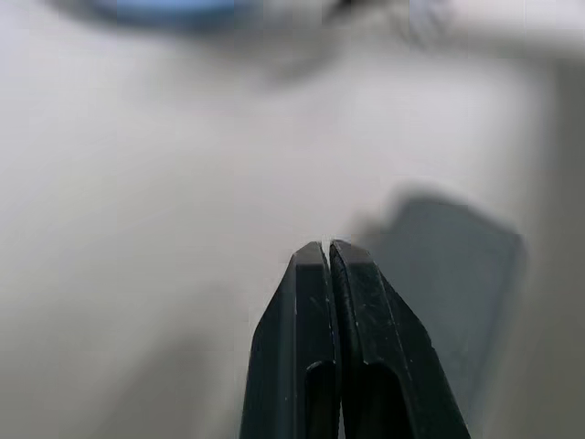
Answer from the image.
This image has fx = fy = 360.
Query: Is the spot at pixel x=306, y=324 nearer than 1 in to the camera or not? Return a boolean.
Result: false
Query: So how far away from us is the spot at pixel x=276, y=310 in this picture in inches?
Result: That's 2.7 in.
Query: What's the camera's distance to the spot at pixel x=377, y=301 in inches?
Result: 2.7 in or so.
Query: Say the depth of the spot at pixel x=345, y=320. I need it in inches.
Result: I'd say 2.6 in.
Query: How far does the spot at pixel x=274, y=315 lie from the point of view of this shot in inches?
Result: Approximately 2.7 in.
